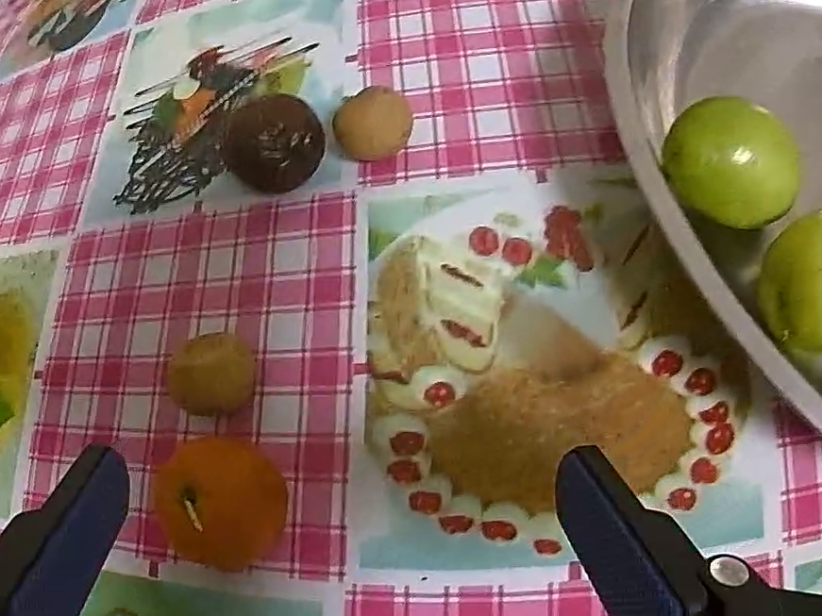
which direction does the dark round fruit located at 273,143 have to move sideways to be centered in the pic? Right
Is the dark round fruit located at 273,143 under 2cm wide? No
